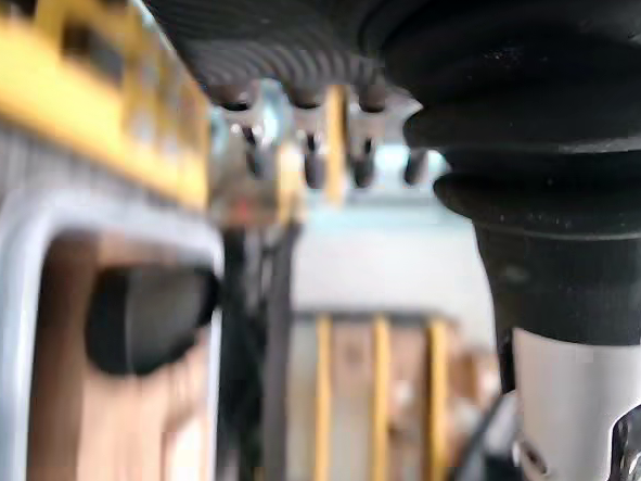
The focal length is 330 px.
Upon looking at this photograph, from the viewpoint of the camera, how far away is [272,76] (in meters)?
0.106

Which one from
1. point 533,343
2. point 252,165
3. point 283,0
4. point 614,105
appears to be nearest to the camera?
point 614,105

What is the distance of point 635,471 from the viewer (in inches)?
4.64

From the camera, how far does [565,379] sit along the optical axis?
0.109 metres

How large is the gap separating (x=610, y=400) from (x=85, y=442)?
370 millimetres

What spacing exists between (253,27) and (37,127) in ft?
2.253

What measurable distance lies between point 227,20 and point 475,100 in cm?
6.3

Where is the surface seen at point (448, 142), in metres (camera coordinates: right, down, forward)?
(0.026, -0.020, 0.067)

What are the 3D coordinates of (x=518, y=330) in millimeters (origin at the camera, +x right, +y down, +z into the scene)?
(69, 31, 111)

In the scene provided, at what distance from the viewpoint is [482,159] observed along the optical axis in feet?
0.235

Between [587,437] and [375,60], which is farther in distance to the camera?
[587,437]

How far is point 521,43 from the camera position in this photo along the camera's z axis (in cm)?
5.5

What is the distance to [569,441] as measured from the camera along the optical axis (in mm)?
120

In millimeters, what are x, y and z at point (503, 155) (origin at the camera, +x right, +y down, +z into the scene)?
(36, -17, 65)

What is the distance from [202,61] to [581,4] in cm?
9.2

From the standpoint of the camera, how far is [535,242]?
103mm

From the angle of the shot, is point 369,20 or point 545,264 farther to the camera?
point 545,264

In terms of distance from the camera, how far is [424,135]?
0.238 ft

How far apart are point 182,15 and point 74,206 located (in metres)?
0.279

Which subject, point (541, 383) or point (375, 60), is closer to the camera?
point (375, 60)

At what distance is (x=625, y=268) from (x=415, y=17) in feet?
0.263

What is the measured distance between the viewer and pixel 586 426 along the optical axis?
0.115 meters

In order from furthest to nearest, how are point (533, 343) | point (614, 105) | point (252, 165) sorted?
point (252, 165), point (533, 343), point (614, 105)
